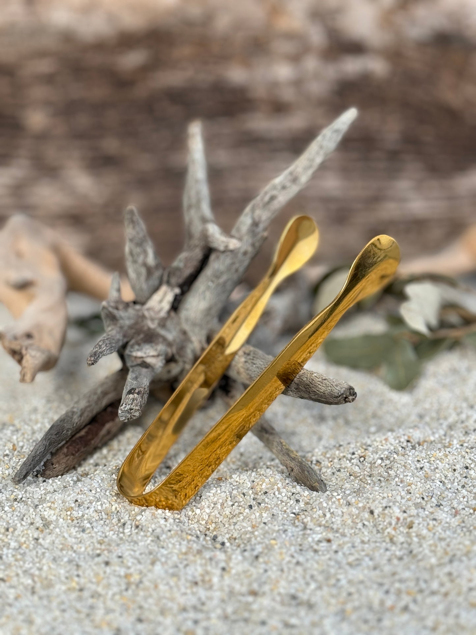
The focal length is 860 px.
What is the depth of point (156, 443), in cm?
27.1
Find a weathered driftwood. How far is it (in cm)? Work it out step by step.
Location: (190, 302)
Opposite edges: (19, 480), (352, 109)
Size in pixels = √((352 - 19)² + (480 - 109)²) = 499 px
Real size ≈ 16.9 cm
Depth = focal length · real size / size in pixels = 860 · 16.9 / 499 = 29.1 cm
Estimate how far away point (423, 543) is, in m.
0.23
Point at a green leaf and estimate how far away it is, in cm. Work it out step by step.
Location: (360, 350)
Opposite edges: (325, 353), (394, 346)
Size in pixels = √((394 - 325)² + (353 - 346)²) = 69 px
Real size ≈ 2.7 cm
Depth = focal length · real size / size in pixels = 860 · 2.7 / 69 = 33.7 cm
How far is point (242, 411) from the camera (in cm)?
25.3
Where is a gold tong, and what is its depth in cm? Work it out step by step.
Location: (262, 389)
Opposite edges: (132, 500), (379, 236)
Size in pixels = √((379 - 132)² + (500 - 236)²) = 362 px
Real size ≈ 11.1 cm
Depth = focal length · real size / size in pixels = 860 · 11.1 / 362 = 26.4 cm
